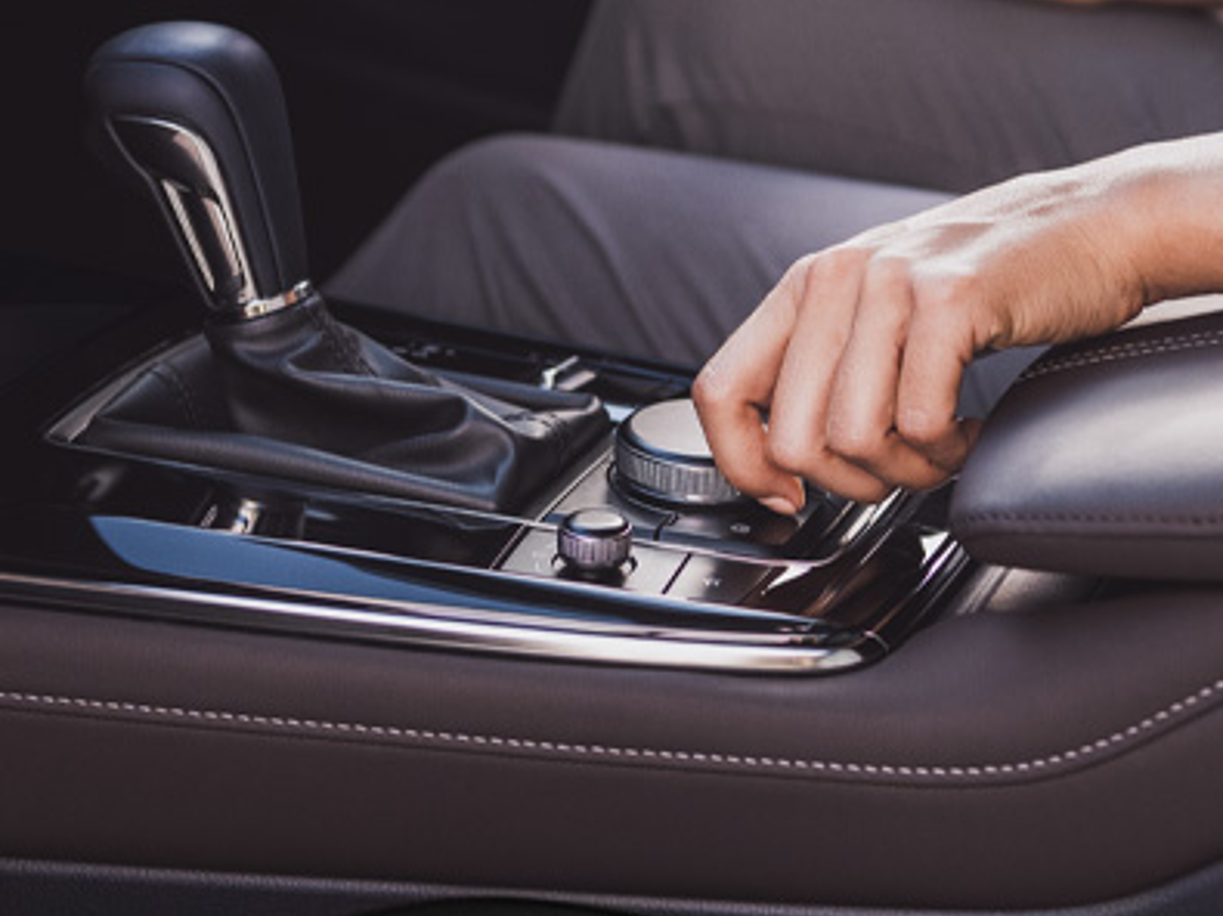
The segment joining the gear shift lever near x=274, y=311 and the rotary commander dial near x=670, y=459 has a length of 14.5 cm.
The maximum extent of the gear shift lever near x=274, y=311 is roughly 20.3 cm.
